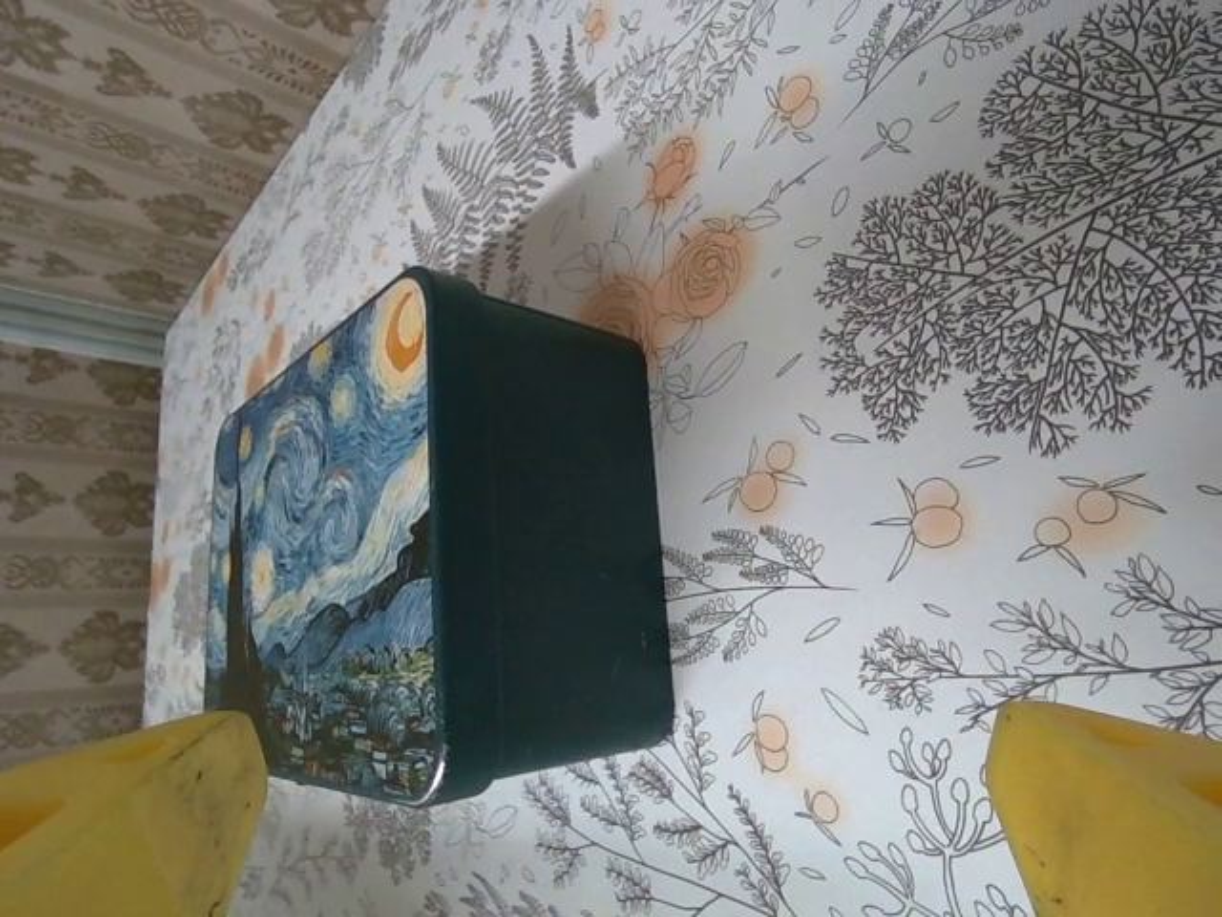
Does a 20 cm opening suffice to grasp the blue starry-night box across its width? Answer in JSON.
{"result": true}
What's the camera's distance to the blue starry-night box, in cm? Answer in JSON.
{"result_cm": 16.3}
